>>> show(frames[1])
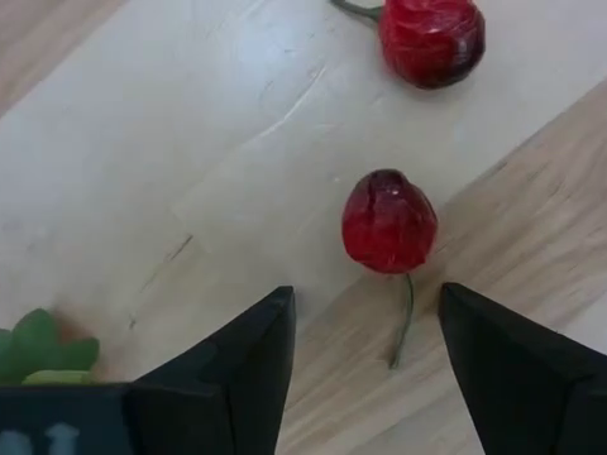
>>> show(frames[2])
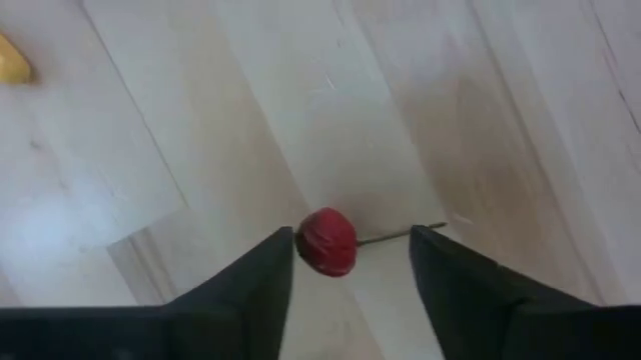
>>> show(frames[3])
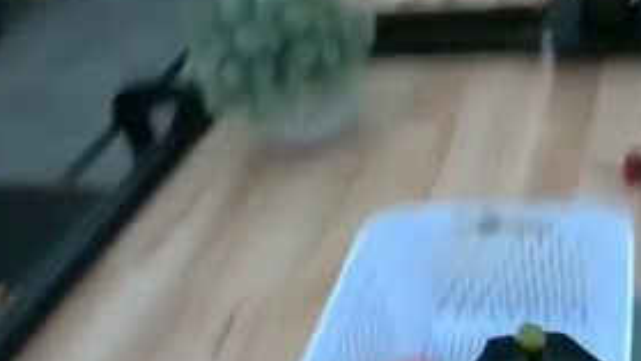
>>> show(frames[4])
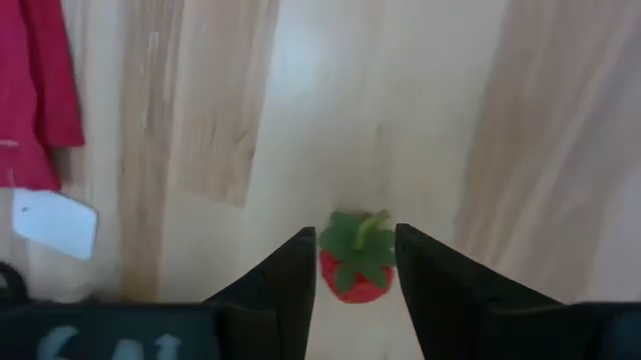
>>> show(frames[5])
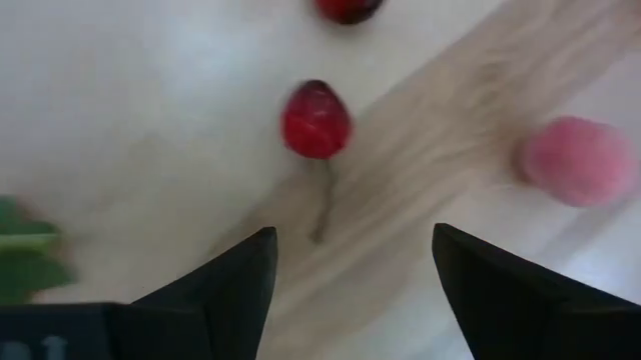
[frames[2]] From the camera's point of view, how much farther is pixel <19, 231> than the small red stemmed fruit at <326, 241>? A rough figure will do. 4 cm.
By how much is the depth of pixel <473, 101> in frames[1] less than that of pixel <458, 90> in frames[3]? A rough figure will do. 58 cm.
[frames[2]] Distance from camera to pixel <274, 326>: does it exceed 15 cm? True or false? False.
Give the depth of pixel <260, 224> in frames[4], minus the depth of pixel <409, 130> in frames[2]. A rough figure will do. 5 cm.
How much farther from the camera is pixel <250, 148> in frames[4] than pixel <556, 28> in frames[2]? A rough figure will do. 5 cm.
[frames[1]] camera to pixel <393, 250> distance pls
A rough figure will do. 9 cm.
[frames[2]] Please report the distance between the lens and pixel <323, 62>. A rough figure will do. 11 cm.
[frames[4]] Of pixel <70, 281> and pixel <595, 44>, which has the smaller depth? Pixel <595, 44>.
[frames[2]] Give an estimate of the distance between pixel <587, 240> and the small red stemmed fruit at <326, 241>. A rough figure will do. 9 cm.
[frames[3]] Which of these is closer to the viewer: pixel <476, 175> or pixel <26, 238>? Pixel <476, 175>.
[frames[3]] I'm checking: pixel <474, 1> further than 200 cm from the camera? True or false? False.
